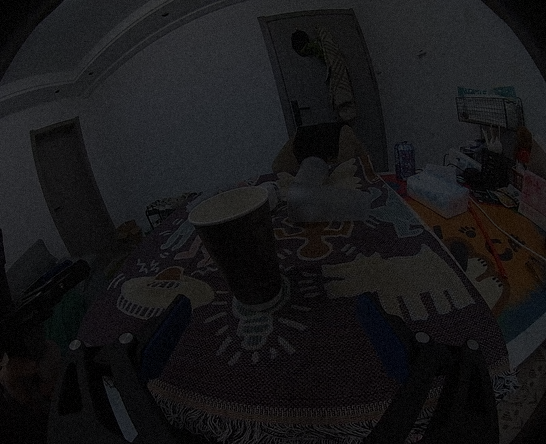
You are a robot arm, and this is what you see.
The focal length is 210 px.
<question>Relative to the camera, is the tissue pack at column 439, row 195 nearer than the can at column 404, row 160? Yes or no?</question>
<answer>yes</answer>
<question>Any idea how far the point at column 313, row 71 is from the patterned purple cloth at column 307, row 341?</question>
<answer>about 193.6 centimeters</answer>
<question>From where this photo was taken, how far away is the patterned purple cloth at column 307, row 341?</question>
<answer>about 19.6 centimeters</answer>
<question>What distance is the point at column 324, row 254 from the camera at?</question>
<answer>about 31.8 centimeters</answer>
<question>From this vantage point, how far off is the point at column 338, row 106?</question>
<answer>about 141.5 centimeters</answer>
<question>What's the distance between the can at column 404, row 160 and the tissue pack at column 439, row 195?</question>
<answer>about 21.9 centimeters</answer>
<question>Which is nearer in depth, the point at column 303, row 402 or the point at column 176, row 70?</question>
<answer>the point at column 303, row 402</answer>
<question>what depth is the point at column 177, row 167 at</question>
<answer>about 195.9 centimeters</answer>
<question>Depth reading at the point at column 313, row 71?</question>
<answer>about 137.8 centimeters</answer>
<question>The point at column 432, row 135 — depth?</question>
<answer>about 86.1 centimeters</answer>
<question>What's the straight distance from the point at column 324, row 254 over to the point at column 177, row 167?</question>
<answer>about 209.4 centimeters</answer>
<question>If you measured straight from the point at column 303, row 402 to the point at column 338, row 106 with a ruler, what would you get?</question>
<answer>about 181.0 centimeters</answer>
